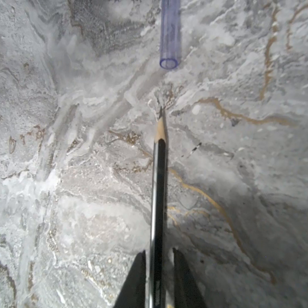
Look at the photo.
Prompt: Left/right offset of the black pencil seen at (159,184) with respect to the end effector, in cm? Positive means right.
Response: -0.3

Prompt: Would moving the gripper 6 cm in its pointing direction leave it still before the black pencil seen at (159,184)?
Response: nope

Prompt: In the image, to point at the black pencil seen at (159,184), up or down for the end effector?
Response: up

